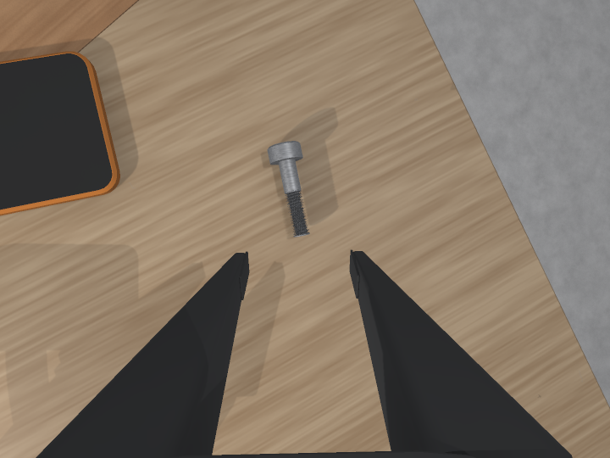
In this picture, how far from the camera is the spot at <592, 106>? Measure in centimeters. Roughly 130.8 cm from the viewpoint.
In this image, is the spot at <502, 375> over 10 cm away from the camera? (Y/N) Y
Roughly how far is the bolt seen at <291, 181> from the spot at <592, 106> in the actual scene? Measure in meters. approx 1.524 m
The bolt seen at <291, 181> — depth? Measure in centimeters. About 21.3 cm from the camera.
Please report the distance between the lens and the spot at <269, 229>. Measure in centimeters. Maybe 22.6 cm.
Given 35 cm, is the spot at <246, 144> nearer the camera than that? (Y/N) Y
